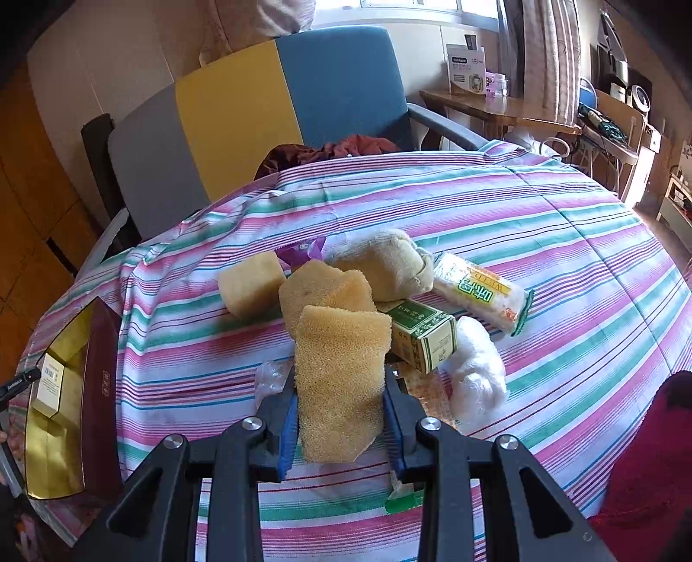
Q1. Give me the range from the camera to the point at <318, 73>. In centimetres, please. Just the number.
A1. 60.6

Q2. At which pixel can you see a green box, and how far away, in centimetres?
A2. <424, 333>, 15.4 cm

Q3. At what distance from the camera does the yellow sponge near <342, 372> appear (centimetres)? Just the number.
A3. 9.9

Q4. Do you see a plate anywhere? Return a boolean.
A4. false

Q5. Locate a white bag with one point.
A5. <476, 372>

